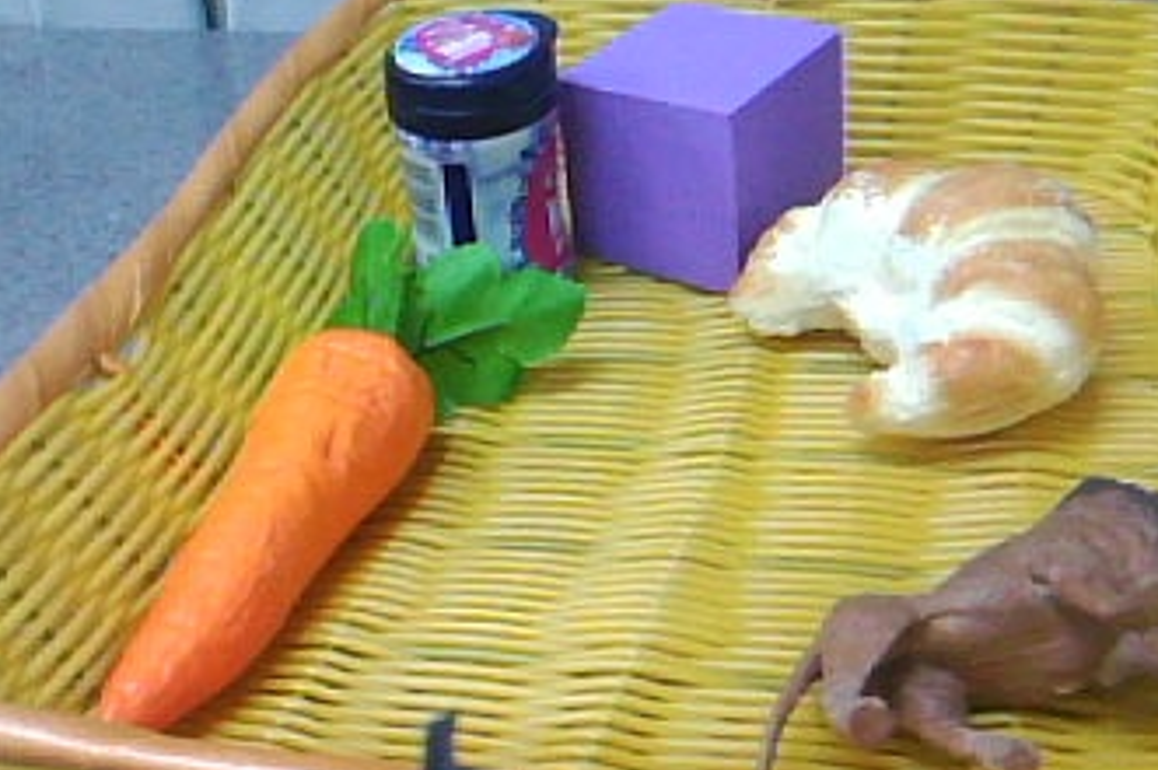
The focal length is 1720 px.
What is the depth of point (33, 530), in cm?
36.7
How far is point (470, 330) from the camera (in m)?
0.466
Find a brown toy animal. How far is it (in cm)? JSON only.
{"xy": [1100, 600], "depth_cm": 33.1}
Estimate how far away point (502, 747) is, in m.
0.356
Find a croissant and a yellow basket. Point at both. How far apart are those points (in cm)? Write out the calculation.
Croissant: at (953, 267), depth ≈ 43.5 cm
Yellow basket: at (610, 558), depth ≈ 41.0 cm
Difference across the image ≈ 11.4 cm
Depth difference = 43.5 - 41.0 = 2.5 cm
Total distance = √(difference across the image² + depth difference²) = √(11.4² + 2.5²) = 11.7 cm
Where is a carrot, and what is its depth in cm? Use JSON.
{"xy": [439, 337], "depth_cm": 46.3}
